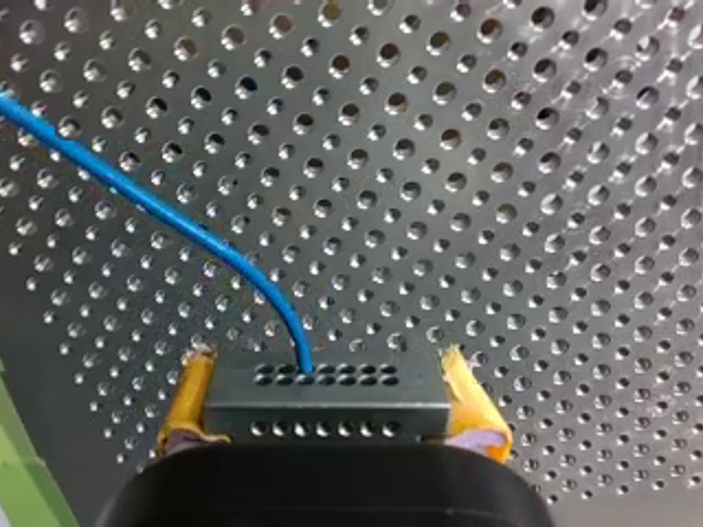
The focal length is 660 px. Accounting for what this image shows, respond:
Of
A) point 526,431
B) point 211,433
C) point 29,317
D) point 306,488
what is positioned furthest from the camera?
point 526,431

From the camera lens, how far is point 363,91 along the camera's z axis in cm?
28.1

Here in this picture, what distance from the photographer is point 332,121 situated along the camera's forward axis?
28.6cm

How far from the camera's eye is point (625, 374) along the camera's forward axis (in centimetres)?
35.4

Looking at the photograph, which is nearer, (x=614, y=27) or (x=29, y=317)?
(x=614, y=27)

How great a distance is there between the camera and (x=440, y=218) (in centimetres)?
30.9

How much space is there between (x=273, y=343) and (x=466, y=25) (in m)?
0.18

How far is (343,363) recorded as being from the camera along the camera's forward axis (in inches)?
4.76

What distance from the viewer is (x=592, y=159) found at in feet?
0.98

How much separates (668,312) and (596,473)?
110mm

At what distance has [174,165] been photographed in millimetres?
295

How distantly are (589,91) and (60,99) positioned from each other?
0.22 meters

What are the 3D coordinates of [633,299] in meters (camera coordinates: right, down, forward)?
(0.137, 0.018, 0.332)

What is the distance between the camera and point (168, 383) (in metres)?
0.35

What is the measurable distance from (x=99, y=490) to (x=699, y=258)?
1.160ft

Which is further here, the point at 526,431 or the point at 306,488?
the point at 526,431

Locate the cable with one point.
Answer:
(119,187)

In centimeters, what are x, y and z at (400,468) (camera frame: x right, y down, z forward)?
(0.6, 2.5, 8.2)
